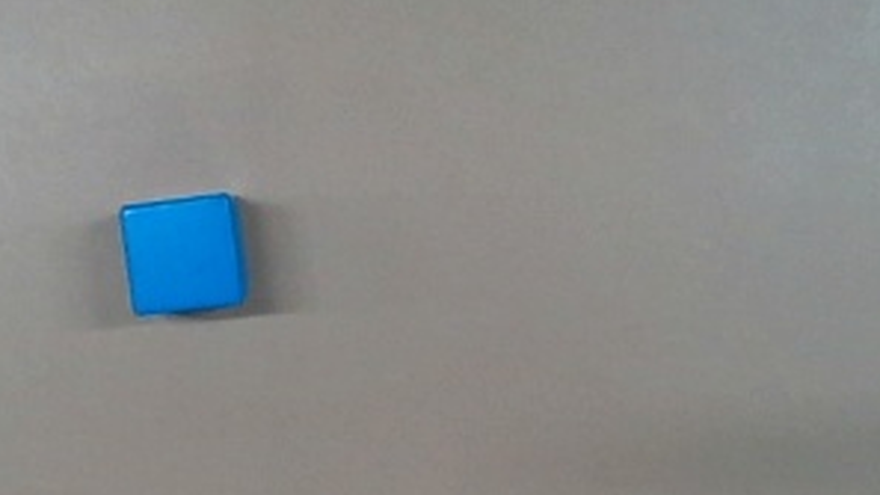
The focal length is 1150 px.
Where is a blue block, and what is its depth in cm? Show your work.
Location: (185, 244)
Endpoints: (129, 262), (243, 247)
Span in pixels = sqrt((243 - 129)^2 + (262 - 247)^2) = 115 px
Real span ≈ 5.1 cm
Depth = focal length * real span / span in pixels = 1150 * 5.1 / 115 = 51.0 cm
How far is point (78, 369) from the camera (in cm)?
56.3
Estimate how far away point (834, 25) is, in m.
0.537
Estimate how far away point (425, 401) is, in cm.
55.9
